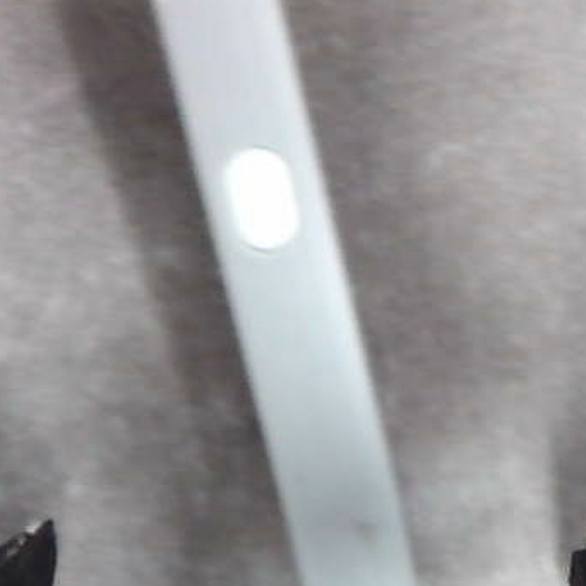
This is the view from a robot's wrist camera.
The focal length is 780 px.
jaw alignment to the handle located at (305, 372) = Left by 2 mm, up by 30 mm
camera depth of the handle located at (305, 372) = 128 mm
